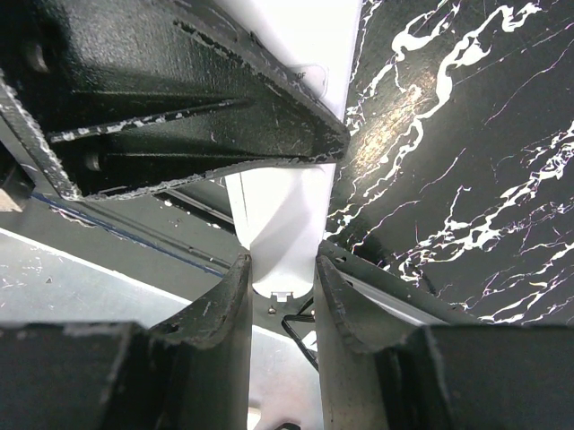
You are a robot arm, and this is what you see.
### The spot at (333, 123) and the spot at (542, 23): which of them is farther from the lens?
the spot at (542, 23)

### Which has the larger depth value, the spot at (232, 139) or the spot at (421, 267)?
the spot at (421, 267)

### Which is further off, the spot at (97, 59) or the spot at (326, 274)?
the spot at (326, 274)

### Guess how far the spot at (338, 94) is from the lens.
10.0 cm

